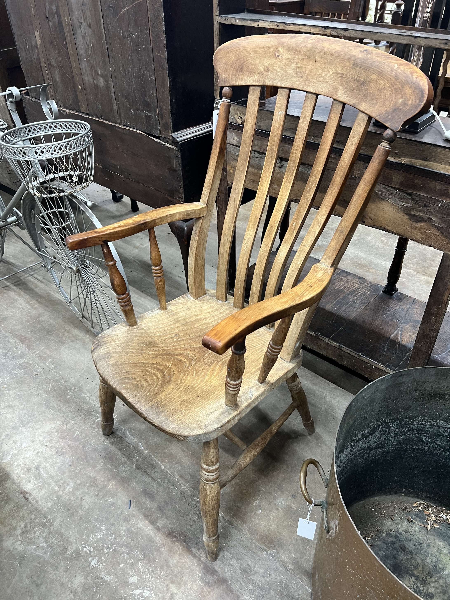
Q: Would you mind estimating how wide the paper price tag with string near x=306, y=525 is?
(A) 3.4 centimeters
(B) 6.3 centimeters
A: A
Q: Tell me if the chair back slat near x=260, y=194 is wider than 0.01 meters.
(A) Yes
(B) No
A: A
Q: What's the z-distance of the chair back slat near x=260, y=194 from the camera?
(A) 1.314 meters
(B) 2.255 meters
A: A
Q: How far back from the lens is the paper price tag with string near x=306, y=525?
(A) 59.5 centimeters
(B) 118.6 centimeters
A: B
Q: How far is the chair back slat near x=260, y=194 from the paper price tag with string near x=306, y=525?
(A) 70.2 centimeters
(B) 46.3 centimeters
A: A
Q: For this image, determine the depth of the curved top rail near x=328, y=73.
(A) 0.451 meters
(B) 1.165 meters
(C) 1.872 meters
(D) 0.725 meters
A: B
